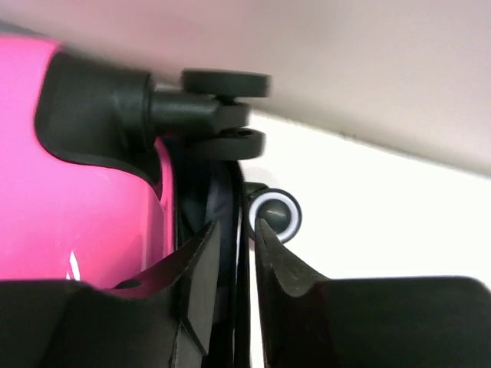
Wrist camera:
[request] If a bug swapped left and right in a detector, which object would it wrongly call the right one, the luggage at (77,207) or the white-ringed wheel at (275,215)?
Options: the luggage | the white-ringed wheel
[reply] the luggage
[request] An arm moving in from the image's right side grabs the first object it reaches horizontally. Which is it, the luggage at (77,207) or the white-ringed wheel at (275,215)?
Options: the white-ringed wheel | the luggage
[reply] the white-ringed wheel
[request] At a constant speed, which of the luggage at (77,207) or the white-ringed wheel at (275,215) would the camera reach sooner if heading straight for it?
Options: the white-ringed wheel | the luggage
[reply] the luggage
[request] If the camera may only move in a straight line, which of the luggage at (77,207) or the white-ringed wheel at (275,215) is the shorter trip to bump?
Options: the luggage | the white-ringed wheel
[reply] the luggage
